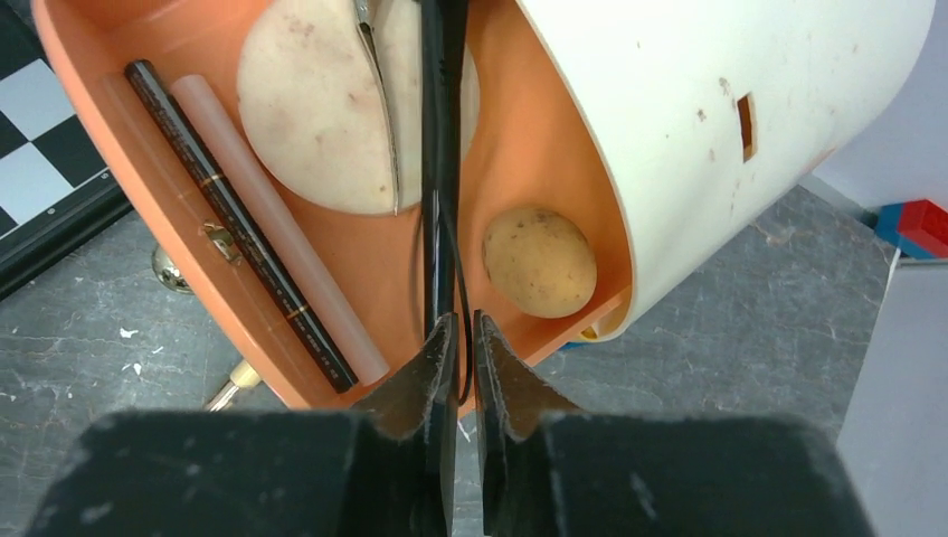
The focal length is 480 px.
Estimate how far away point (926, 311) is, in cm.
47.6
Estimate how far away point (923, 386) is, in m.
0.449
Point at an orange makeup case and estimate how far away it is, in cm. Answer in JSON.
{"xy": [538, 168], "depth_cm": 19.5}
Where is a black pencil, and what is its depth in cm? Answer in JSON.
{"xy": [223, 213], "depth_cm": 16.5}
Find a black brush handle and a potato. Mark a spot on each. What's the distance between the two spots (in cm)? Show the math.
Black brush handle: at (441, 168), depth ≈ 17.4 cm
Potato: at (539, 261), depth ≈ 16.8 cm
Offset across the image ≈ 4.8 cm
Depth offset = 17.4 - 16.8 = 0.6 cm
Distance = √(offset across the image² + depth offset²) = √(4.8² + 0.6²) = 4.8 cm
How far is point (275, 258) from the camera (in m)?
0.173
